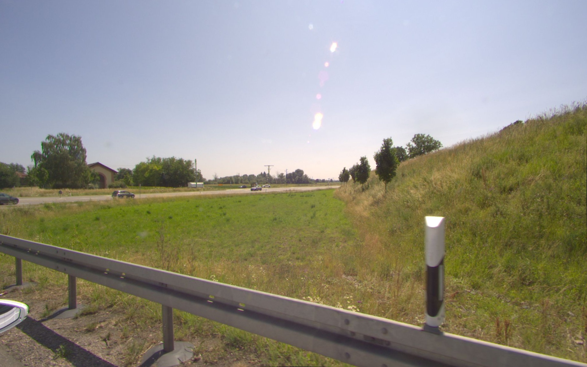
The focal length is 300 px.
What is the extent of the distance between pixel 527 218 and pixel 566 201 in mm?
1267

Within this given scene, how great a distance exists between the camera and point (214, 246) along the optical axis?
16978 mm

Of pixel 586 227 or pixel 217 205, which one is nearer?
pixel 586 227

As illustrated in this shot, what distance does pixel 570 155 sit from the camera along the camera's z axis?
11947mm

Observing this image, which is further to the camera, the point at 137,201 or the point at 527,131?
the point at 137,201

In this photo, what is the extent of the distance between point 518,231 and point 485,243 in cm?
108

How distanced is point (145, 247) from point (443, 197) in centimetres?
1673

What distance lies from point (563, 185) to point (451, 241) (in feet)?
13.3

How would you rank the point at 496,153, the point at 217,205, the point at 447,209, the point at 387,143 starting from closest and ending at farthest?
the point at 447,209, the point at 496,153, the point at 387,143, the point at 217,205

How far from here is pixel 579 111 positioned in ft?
49.3

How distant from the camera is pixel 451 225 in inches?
500

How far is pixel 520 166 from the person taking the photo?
546 inches

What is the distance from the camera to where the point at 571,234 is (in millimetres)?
8567

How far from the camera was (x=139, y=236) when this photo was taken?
20.4 metres

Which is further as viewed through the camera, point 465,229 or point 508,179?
point 508,179

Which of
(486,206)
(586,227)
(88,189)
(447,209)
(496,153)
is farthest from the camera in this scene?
(88,189)

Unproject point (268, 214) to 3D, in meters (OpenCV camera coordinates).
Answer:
(-2.81, 2.70, 33.13)

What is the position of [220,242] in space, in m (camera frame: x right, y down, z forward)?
(-4.38, 3.09, 18.03)

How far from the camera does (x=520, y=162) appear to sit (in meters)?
14.5

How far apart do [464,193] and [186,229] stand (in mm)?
18847

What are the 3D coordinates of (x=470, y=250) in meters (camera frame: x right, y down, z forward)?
(6.34, 2.12, 10.81)

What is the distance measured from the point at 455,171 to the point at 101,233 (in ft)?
82.2

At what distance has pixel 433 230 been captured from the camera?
14.0 meters
